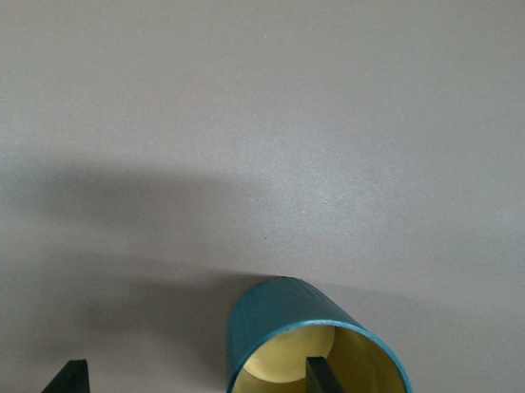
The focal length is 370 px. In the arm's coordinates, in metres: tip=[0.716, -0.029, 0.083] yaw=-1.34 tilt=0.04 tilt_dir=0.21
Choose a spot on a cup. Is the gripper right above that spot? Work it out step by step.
Cup: at (288, 327)
Where the gripper would land: (205, 307)
Offset right in the picture: about 0.041 m
Offset up in the picture: about 0.016 m (measured in the arm's xy plane; from this camera angle, the point appears below the landing spot)
Picture right, in the arm's axes = (cos(yaw), sin(yaw)) = (cos(-1.34), sin(-1.34)) = (0.229, -0.973)
Picture up, in the arm's axes = (-sin(yaw), cos(yaw)) = (0.973, 0.229)
Move = offset right * picture right + offset up * picture up = 0.041 * (0.229, -0.973) + 0.016 * (0.973, 0.229) = (0.025, -0.036) m
Goal = tip + move = (0.716, -0.029) + (0.025, -0.036) = (0.741, -0.065) m
Length of the move = sqrt(0.025^2 + (-0.036)^2) = 0.044 m
Lined up (within 0.02 m)? 0.044 >= 0.02, so no
